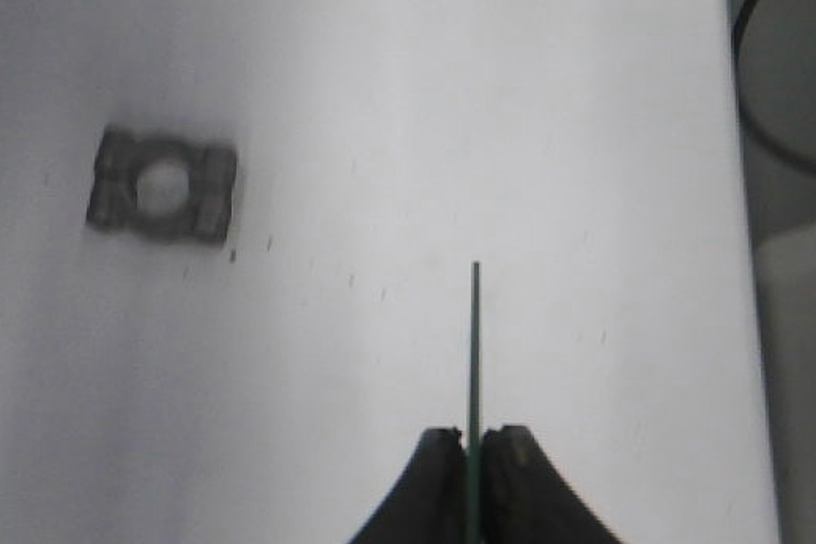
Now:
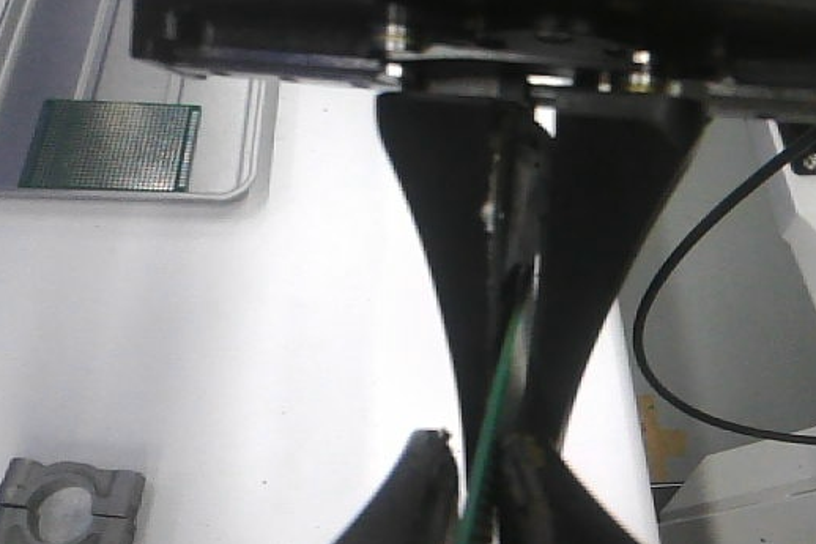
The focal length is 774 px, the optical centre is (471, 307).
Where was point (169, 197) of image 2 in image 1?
out of view
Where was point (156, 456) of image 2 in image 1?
[245, 137]
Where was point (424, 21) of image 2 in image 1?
moved
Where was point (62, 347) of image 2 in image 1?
[141, 29]
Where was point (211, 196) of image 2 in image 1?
out of view
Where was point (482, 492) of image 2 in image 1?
on the gripper
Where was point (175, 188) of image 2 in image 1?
out of view
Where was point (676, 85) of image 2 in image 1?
out of view
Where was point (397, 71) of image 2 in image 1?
out of view
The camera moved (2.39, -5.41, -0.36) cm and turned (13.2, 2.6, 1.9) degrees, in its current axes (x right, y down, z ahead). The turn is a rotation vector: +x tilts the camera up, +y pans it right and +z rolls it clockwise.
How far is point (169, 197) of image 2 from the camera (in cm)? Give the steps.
Match in image 1: out of view, so can't triangulate
Estimated depth: about 39.8 cm
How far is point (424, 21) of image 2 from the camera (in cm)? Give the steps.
Match in image 1: it moved, so can't triangulate
Estimated depth: about 13.1 cm
